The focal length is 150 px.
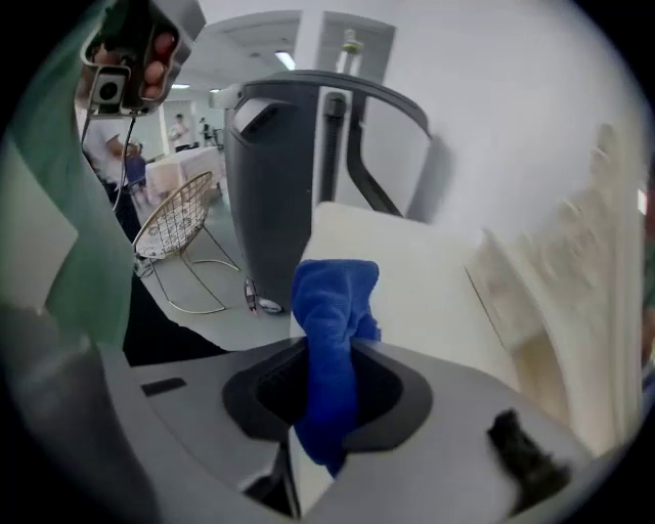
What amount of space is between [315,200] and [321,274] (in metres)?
0.39

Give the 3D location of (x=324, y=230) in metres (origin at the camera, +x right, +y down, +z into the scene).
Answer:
(-0.007, -0.049, 0.247)

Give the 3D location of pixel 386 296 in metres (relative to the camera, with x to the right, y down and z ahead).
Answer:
(0.070, 0.043, 0.181)

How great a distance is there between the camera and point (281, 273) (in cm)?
66.0

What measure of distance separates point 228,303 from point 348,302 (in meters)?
1.06

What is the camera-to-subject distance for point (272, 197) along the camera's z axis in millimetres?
440

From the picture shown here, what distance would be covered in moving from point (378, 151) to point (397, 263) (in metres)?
0.33

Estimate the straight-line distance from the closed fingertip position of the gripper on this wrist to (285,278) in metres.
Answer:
0.61

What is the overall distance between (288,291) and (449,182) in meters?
0.83

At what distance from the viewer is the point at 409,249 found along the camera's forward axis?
25.9 centimetres

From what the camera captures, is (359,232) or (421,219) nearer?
(359,232)

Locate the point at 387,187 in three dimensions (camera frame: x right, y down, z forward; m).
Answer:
(0.179, -0.227, 0.435)

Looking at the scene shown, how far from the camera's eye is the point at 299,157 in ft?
1.20

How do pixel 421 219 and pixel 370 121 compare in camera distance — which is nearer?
pixel 370 121

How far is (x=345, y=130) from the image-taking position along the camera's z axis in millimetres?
319

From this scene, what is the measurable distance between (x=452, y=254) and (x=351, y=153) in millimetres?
348

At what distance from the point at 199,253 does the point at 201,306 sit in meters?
0.53

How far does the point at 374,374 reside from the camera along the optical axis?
0.226ft

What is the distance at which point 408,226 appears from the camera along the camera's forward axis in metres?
0.32

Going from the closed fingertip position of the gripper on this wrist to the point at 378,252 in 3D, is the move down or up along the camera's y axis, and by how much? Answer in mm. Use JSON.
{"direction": "up", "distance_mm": 67}

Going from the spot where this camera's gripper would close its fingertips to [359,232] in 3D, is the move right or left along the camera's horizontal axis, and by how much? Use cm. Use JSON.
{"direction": "right", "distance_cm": 6.0}

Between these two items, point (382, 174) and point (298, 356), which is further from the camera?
point (382, 174)

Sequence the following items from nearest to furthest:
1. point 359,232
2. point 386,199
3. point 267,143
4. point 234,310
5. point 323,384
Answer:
1. point 323,384
2. point 359,232
3. point 267,143
4. point 386,199
5. point 234,310

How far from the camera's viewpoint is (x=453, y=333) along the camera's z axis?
157mm

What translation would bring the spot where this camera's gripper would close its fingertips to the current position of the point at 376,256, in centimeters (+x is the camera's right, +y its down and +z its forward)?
(7.8, -6.0, 12.2)

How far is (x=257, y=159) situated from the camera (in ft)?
1.20

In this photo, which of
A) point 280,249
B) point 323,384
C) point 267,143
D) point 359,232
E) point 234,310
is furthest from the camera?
point 234,310
